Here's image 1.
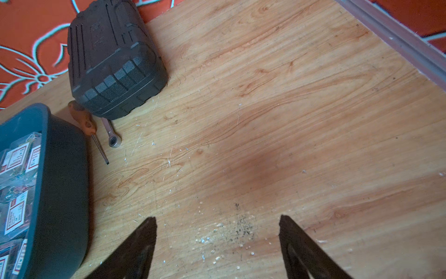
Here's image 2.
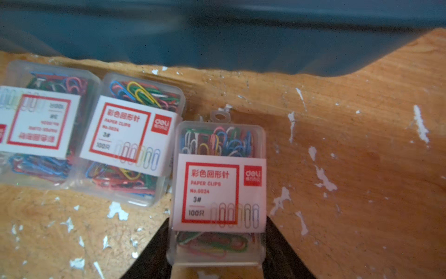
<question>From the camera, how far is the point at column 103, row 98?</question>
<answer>around 9.4 centimetres</answer>
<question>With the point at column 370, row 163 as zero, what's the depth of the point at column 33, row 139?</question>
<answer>around -2.8 centimetres</answer>
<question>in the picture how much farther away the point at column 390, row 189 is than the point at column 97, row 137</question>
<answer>around 2.4 centimetres</answer>
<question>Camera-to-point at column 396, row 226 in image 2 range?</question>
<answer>around 11.0 centimetres</answer>
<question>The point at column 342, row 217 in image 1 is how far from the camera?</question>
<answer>around 14.6 centimetres</answer>
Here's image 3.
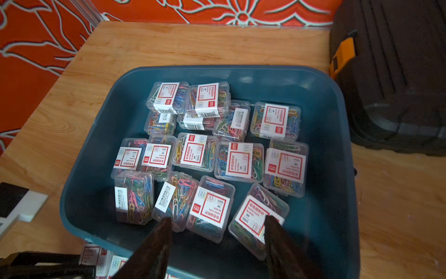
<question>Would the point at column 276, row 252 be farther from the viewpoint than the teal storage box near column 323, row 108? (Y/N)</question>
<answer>N</answer>
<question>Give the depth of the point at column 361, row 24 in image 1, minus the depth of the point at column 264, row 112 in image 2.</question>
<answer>8.6 centimetres</answer>
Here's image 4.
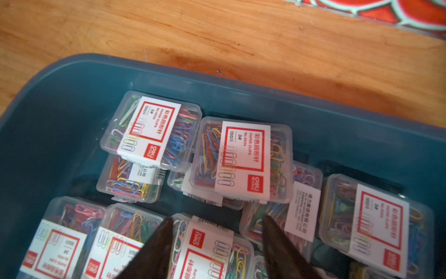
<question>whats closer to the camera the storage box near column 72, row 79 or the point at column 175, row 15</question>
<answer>the storage box near column 72, row 79</answer>
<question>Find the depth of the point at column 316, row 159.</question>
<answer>around 14.3 centimetres</answer>
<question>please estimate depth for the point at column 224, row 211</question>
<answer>around 14.5 centimetres</answer>
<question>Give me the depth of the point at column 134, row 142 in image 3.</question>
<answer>around 27.7 centimetres</answer>
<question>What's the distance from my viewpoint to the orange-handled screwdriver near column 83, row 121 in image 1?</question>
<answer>around 28.0 centimetres</answer>
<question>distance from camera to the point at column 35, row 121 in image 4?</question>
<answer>around 12.6 centimetres</answer>
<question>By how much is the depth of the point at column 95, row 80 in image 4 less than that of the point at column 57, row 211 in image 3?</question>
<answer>15.9 centimetres</answer>
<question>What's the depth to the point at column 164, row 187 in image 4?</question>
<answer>around 15.7 centimetres</answer>
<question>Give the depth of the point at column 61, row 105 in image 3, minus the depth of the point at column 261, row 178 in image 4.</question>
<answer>30.0 centimetres</answer>
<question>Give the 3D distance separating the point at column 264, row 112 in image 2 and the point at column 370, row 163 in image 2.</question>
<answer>around 8.7 centimetres</answer>
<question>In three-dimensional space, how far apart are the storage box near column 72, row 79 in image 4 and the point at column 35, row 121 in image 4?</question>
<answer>around 4.3 centimetres</answer>
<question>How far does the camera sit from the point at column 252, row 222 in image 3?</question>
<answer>around 19.4 centimetres</answer>
